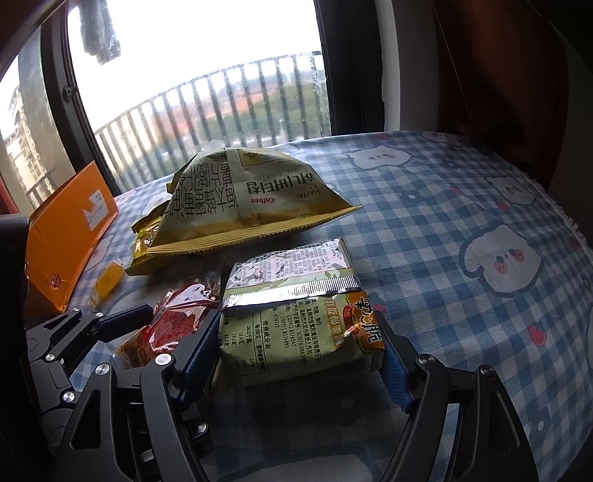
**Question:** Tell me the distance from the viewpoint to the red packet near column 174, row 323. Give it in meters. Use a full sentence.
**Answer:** The camera sees the red packet near column 174, row 323 at a depth of 0.128 m.

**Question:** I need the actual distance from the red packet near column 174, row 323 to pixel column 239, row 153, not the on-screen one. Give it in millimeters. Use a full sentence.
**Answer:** Pixel column 239, row 153 lies at a distance from the red packet near column 174, row 323 of about 149 mm.

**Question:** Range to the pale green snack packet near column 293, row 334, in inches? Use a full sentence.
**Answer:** Seen from the camera, the pale green snack packet near column 293, row 334 lies at a depth of 3.7 in.

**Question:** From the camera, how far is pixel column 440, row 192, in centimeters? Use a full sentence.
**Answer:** The distance between the lens and pixel column 440, row 192 is 22.0 cm.

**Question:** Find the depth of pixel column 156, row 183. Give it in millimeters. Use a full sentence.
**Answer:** Relative to the camera, pixel column 156, row 183 sits at a depth of 378 mm.

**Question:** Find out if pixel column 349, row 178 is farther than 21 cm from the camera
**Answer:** yes

